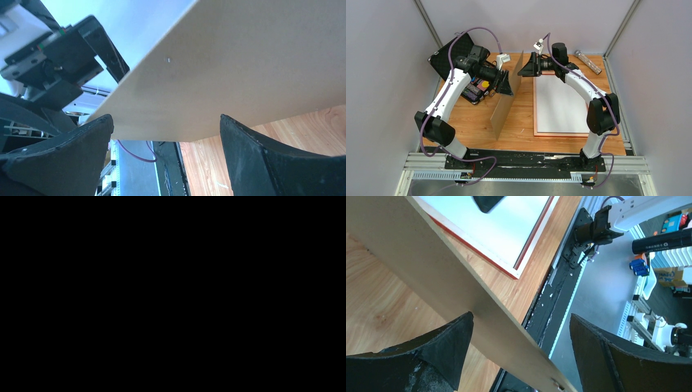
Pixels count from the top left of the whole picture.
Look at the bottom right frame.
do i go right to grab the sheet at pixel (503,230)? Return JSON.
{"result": false}

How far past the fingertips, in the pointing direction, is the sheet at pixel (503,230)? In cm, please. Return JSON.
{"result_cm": 31.1}

